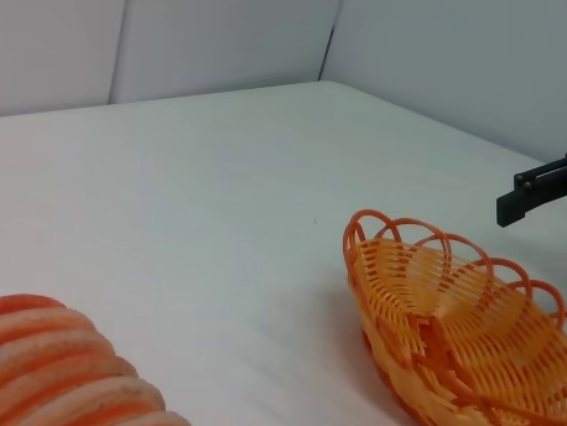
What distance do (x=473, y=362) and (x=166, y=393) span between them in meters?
0.161

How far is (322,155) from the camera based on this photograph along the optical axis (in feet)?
2.141

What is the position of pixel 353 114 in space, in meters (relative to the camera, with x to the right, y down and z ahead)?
(0.075, -0.106, 0.812)

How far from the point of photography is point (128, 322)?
1.138 feet

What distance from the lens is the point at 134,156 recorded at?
1.743 ft

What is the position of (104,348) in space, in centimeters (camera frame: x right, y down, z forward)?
(-6.1, 4.6, 25.8)

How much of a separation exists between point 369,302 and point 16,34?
12.14 inches

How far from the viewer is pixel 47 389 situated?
234 millimetres

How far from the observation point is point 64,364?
0.242 meters

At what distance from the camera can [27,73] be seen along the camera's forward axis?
1.743ft

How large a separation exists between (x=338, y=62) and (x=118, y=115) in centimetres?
40.1

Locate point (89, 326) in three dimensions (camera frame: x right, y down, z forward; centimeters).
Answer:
(-6.8, 4.0, 26.7)

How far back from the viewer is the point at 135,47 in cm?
61.3

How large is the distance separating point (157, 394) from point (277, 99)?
56.2 centimetres

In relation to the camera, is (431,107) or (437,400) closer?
(437,400)

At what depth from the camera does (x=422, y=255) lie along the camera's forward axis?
1.356 ft

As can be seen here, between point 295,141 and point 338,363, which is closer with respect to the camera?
point 338,363

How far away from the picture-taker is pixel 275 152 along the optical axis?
0.622m

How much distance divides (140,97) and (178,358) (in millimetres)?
359

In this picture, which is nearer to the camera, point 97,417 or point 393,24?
point 97,417

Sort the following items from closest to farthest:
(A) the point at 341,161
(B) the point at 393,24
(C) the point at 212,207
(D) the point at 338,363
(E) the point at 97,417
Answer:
(E) the point at 97,417 → (D) the point at 338,363 → (C) the point at 212,207 → (A) the point at 341,161 → (B) the point at 393,24

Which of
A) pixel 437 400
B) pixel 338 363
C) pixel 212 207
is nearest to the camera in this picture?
pixel 437 400

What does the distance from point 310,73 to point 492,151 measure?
0.233 metres
